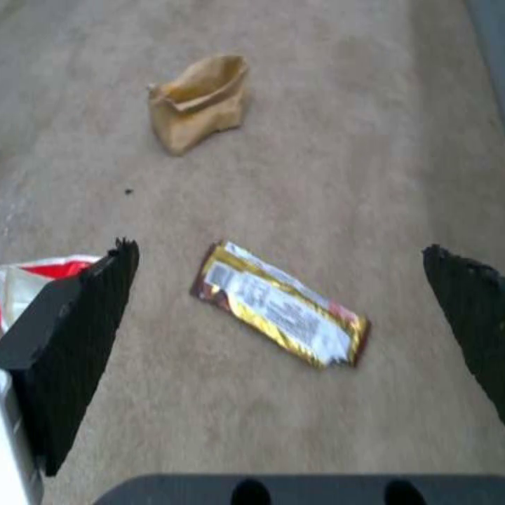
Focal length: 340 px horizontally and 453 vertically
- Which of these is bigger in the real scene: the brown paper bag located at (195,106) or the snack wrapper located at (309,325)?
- bigger is the snack wrapper
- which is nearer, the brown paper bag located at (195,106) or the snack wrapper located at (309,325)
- The snack wrapper, it seems.
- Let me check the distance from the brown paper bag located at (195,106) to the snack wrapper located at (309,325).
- Approximately 32.6 centimetres.
